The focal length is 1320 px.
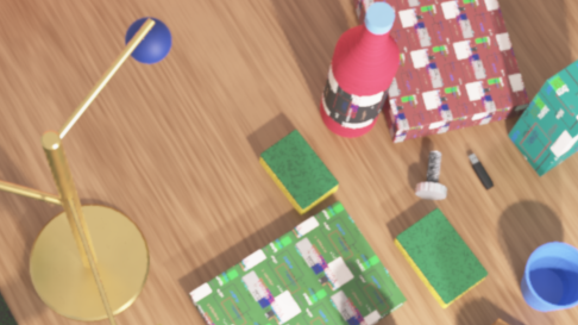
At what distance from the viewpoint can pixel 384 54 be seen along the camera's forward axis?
1474 mm

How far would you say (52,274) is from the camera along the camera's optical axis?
5.214 feet

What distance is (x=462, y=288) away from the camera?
1.61 metres

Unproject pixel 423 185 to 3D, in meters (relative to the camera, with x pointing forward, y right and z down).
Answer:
(1.635, 0.167, 0.028)

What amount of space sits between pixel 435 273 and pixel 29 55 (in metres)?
0.58

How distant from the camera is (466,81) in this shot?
5.458ft

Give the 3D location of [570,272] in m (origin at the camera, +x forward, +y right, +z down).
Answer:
(1.614, 0.342, 0.133)

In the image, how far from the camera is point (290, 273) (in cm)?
159.8

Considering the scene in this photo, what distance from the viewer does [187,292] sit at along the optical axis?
1608mm

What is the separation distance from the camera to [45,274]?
1.59 metres

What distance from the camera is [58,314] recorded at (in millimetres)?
1590

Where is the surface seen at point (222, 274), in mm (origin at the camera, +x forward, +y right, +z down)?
(1591, -79, 134)

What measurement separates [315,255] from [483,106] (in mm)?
283

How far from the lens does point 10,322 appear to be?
2.52m
